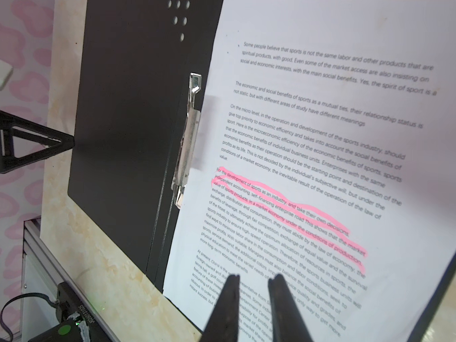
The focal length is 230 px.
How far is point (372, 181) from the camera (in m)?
0.149
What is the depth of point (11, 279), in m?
0.529
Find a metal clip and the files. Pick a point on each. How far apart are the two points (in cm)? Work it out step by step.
Metal clip: pixel (189, 138), depth ≈ 22.5 cm
Files: pixel (351, 131), depth ≈ 15.5 cm
Difference in the image plane ≈ 13.1 cm
Depth difference = 22.5 - 15.5 = 7.0 cm
Straight-line distance = √(difference in the image plane² + depth difference²) = √(13.1² + 7.0²) = 14.9 cm
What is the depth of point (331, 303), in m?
0.165
